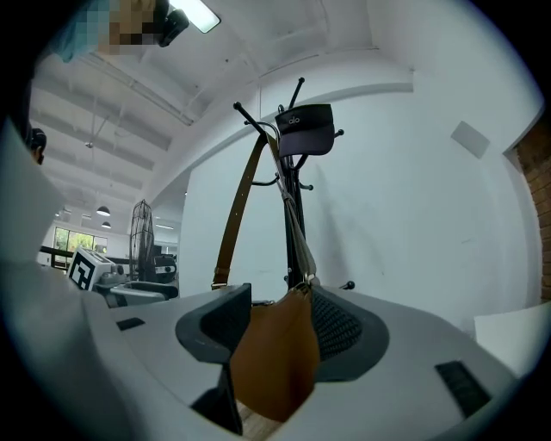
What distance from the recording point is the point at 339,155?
600 millimetres

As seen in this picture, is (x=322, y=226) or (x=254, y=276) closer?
(x=322, y=226)

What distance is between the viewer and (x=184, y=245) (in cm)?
107.2

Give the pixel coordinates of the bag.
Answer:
(275, 361)

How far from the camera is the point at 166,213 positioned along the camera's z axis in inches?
95.66

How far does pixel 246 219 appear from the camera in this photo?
78.0 cm

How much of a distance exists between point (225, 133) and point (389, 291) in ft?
5.36

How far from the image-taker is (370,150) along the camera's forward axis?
53.1cm

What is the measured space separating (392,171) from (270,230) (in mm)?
672

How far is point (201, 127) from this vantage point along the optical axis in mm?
1465

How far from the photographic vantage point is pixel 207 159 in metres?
1.21

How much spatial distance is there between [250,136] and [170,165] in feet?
5.75

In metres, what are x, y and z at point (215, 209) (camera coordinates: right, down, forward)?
(-0.476, -0.085, 0.943)

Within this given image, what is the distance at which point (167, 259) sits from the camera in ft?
2.02

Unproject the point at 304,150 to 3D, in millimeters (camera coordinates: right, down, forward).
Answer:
(58, -153, 258)

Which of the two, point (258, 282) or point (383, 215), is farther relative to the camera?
point (258, 282)

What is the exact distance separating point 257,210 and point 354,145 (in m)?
0.65

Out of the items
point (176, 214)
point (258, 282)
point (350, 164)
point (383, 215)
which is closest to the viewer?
point (383, 215)
